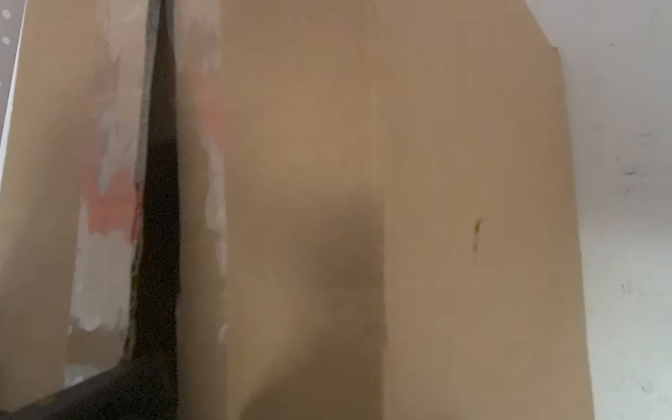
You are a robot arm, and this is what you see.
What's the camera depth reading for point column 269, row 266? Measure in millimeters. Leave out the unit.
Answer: 84
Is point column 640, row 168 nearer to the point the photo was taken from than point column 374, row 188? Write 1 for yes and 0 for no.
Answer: 0
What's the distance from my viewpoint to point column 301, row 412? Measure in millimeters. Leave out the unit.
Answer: 77
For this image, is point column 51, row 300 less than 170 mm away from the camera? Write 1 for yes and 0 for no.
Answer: 1
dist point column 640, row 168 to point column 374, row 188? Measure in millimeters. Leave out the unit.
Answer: 170
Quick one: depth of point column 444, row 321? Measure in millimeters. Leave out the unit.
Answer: 86
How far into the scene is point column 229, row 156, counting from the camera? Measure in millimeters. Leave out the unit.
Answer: 92
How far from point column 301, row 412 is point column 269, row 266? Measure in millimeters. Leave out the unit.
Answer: 21
